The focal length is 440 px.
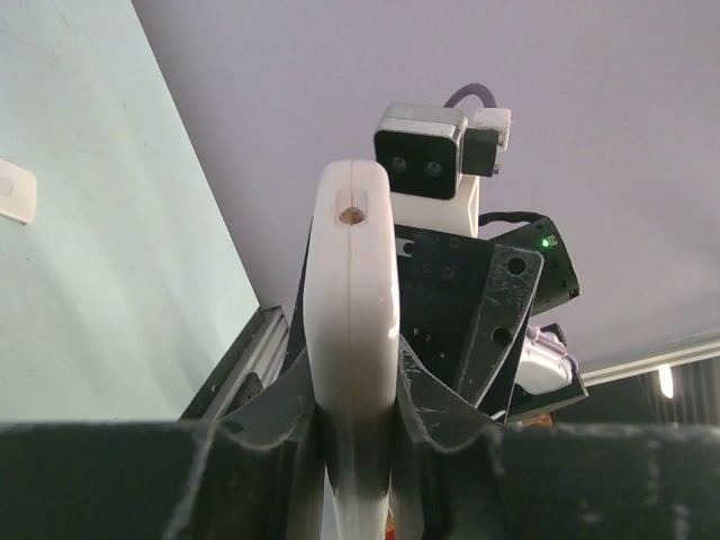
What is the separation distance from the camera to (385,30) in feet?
2.225

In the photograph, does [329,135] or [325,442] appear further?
[329,135]

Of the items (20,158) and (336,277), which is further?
(20,158)

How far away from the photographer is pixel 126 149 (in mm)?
516

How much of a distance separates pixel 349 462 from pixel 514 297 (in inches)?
4.92

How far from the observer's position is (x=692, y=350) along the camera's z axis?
0.817 metres

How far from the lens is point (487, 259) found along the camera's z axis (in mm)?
209

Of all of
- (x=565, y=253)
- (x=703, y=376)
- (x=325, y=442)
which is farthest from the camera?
(x=703, y=376)

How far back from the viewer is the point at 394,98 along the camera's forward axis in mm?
710

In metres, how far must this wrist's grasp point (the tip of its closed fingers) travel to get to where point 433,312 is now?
0.083

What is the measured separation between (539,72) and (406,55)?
0.208 meters

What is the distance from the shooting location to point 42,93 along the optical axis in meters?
0.409

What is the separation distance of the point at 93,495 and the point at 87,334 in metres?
0.421

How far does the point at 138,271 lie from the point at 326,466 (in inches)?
17.51

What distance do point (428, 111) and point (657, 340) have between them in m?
0.833

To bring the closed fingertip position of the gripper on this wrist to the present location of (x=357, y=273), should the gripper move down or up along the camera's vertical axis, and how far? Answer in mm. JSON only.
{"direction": "up", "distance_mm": 18}

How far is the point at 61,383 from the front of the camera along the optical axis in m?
0.346

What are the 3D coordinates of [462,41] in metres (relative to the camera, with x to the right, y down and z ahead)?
(0.153, -0.359, 0.674)

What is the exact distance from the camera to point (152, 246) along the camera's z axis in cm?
51.3

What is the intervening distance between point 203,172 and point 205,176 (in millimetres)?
70

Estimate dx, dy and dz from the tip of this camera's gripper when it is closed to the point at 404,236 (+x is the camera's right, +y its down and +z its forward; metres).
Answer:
(0.023, -0.037, 0.084)

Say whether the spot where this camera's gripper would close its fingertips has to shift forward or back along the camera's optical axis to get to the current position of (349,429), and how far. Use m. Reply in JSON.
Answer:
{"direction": "back", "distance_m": 0.056}

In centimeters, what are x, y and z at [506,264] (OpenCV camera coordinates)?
(6.6, -0.4, 20.3)

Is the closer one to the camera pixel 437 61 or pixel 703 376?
pixel 437 61

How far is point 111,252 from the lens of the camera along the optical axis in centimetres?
44.4

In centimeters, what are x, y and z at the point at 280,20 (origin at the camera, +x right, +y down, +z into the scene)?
(-13.0, -39.5, 68.1)

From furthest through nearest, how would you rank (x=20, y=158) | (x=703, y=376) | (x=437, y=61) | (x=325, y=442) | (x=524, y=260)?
(x=703, y=376)
(x=437, y=61)
(x=20, y=158)
(x=524, y=260)
(x=325, y=442)
